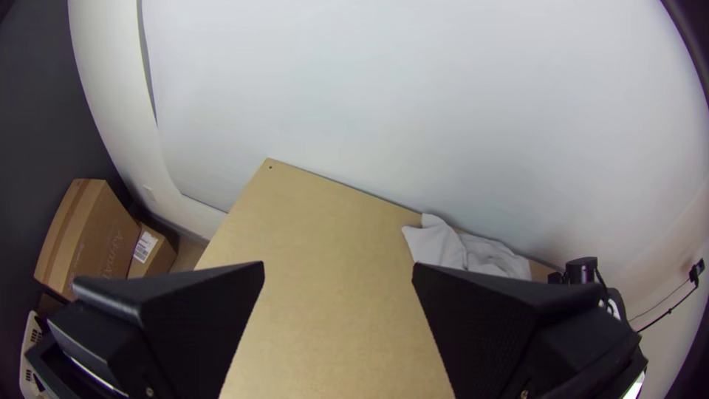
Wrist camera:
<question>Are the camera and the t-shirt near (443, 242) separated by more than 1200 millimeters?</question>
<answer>no</answer>
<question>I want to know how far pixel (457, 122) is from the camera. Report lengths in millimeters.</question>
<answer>412 millimeters</answer>
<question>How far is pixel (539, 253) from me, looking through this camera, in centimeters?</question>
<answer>59.9 centimeters</answer>
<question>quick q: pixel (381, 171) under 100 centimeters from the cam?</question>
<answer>yes</answer>
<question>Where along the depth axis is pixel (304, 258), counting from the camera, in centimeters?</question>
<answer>46.6 centimeters</answer>
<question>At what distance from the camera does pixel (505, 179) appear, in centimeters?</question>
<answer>46.9 centimeters</answer>
